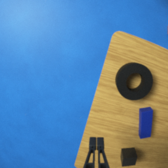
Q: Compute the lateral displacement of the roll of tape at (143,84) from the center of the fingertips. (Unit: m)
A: 0.080 right
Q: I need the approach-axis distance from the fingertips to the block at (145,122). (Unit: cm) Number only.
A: 5.1
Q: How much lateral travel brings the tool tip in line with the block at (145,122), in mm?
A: 94 right
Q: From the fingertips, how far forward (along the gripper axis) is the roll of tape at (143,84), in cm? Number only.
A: 5.0
